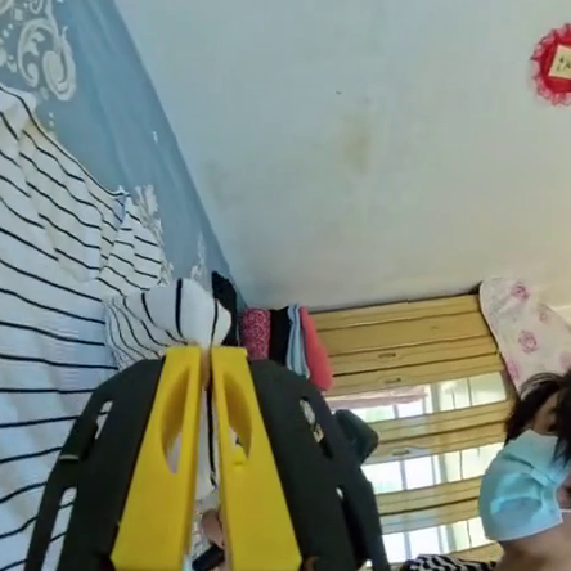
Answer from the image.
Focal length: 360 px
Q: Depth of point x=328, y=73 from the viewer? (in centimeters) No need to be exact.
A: 85 centimeters
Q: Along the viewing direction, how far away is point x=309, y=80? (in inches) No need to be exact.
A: 34 inches
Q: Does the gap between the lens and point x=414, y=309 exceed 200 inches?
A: no
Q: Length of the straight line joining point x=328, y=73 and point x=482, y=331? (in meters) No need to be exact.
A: 1.84 meters
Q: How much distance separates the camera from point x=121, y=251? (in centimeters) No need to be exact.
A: 47 centimeters
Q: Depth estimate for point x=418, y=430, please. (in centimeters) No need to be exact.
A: 191 centimeters
